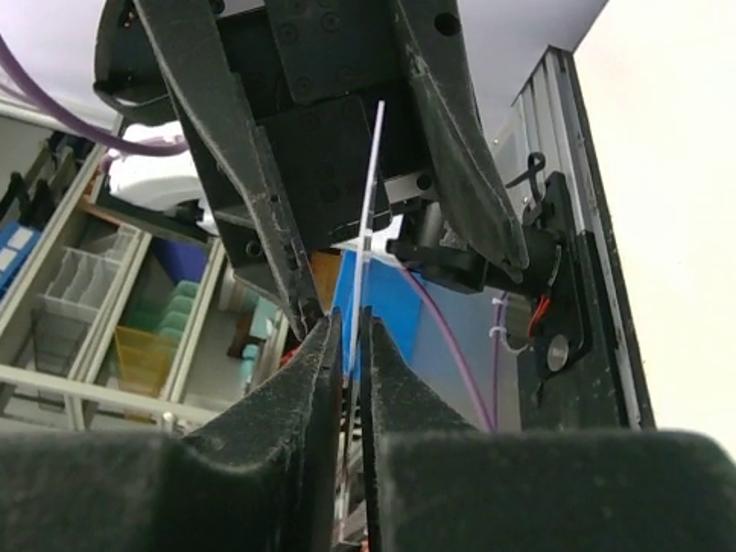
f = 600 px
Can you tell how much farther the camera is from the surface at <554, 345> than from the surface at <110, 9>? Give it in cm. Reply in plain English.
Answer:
24.0 cm, approximately.
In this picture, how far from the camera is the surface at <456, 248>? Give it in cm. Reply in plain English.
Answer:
Close to 48.3 cm.
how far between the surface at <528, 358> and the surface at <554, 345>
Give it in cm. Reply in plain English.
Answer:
They're about 5.2 cm apart.
